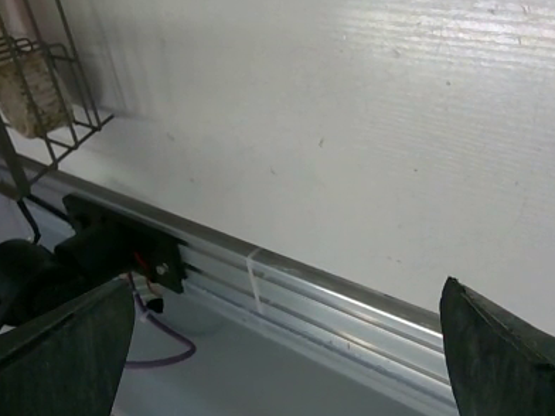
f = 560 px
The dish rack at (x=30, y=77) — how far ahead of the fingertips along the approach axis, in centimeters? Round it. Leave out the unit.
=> 31
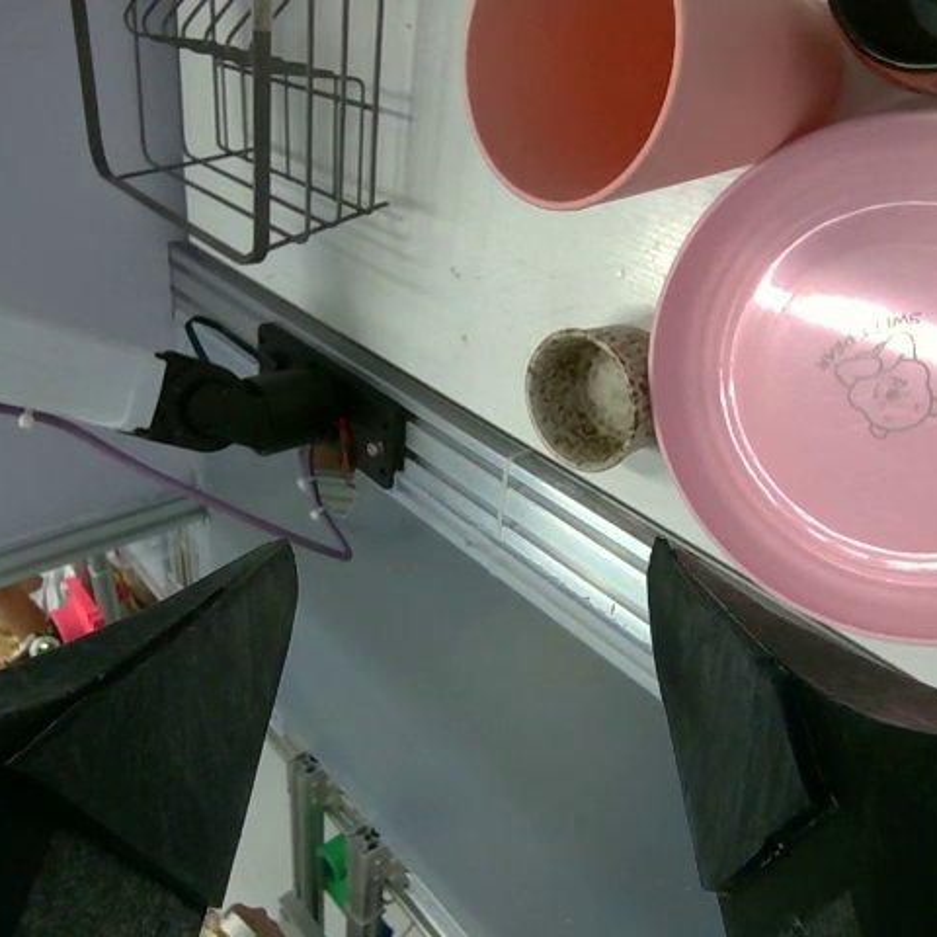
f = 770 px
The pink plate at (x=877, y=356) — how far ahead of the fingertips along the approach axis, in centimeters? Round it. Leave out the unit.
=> 15
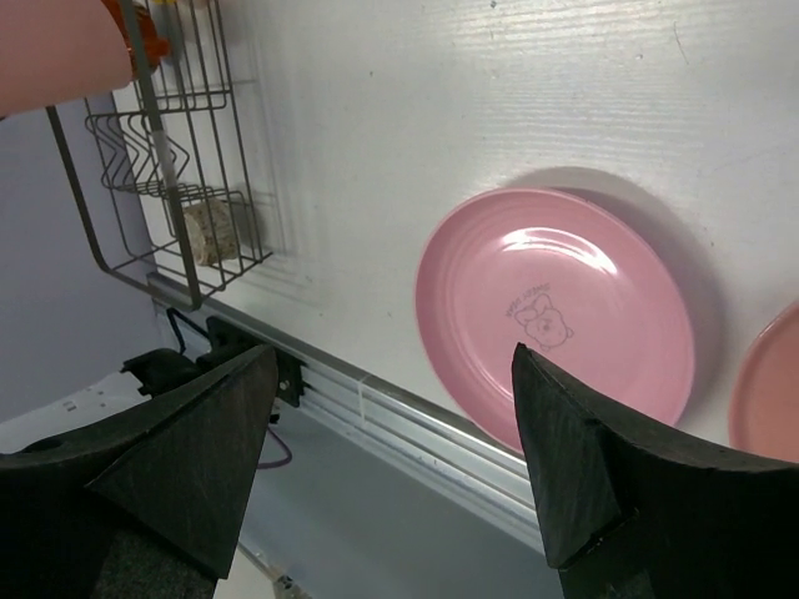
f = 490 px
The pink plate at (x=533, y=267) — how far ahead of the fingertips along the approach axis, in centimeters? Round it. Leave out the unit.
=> 15
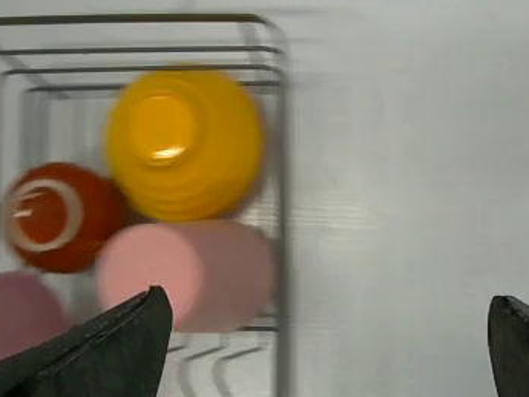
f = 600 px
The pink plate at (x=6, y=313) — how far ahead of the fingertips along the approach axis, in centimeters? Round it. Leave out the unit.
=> 12
